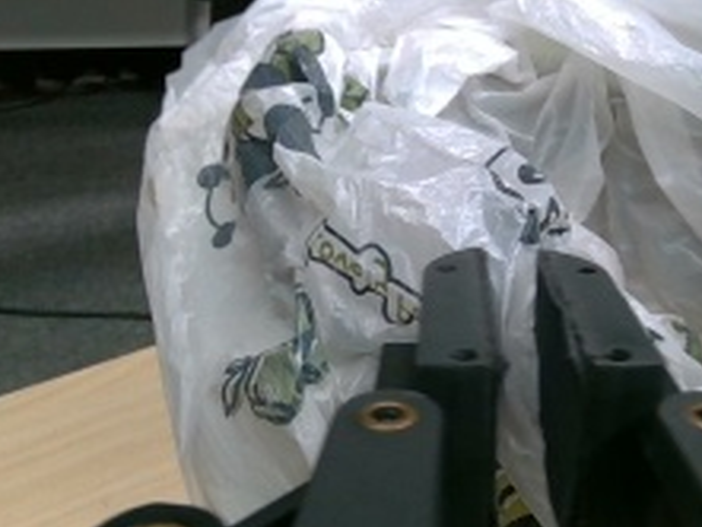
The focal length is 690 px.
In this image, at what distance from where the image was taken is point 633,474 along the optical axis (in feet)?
0.240

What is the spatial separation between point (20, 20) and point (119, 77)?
55.4 cm

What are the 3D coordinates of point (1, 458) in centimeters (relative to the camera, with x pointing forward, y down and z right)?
(39.9, 10.6, -18.6)

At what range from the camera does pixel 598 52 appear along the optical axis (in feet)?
0.709

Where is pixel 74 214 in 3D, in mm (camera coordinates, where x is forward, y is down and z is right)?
(1729, -115, -638)

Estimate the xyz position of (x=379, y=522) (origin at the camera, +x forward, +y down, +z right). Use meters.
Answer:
(0.058, 0.022, 0.003)

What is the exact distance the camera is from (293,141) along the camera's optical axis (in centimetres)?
18.3

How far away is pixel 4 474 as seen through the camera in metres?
0.390

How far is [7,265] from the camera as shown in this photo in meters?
1.536

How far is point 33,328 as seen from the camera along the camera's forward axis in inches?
55.02

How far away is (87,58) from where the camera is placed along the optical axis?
2.281 metres

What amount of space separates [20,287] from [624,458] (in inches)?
61.77

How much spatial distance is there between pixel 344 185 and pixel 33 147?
1974 mm

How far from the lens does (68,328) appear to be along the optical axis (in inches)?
55.48

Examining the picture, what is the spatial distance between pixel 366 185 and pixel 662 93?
111mm

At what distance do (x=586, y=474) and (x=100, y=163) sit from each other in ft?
6.575

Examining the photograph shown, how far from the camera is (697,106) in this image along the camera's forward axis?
8.29 inches
